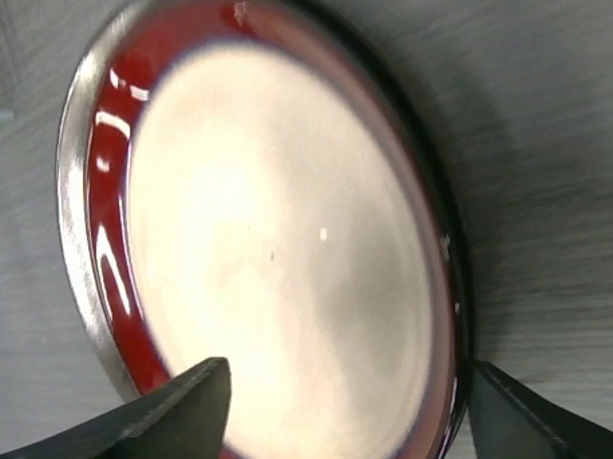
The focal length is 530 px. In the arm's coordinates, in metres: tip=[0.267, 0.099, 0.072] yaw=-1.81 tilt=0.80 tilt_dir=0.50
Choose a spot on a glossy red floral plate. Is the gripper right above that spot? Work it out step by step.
Glossy red floral plate: pixel (256, 217)
Going straight down, the gripper lands at: (389, 344)
Error right in the image ≈ -0.062 m
Error up in the image ≈ 0.034 m
Image right, in the arm's axes = (cos(yaw), sin(yaw)) = (cos(-1.81), sin(-1.81)) = (-0.237, -0.972)
Image up, in the arm's axes = (-sin(yaw), cos(yaw)) = (0.972, -0.237)
Move = error right × image right + error up × image up = -0.062 × (-0.237, -0.972) + 0.034 × (0.972, -0.237) = (0.048, 0.052) m
Goal = tip + move = (0.267, 0.099) + (0.048, 0.052) = (0.315, 0.151) m
Distance to move = √(0.048² + 0.052²) = 0.071 m
Lined up (within 0.02 m)? 0.071 ≥ 0.02, so no
